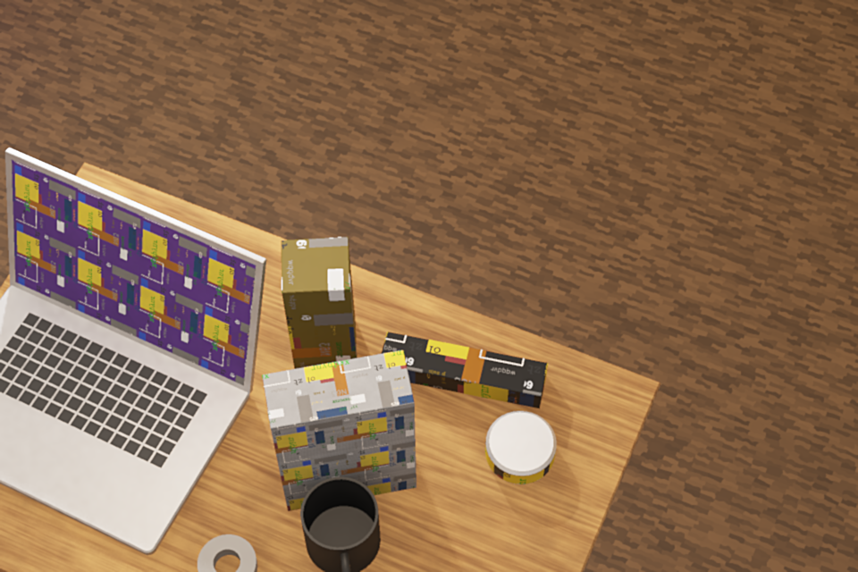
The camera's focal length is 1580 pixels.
### At what distance from the camera does the box located at x=470, y=370 appear, in centimetres? A rough figure will do. Just the number.
195

### Tell me how far it is between pixel x=9, y=402 and the box located at x=470, y=370. [centimetres] A rough figure will do. Just the number.
57

### Compute the depth of the can located at x=520, y=447 in camera coordinates. [centimetres] A rough figure will do. Just the number.
190

### Please report the distance between the lens and pixel x=173, y=202. [centimetres] A rough figure will do. Just the number.
212

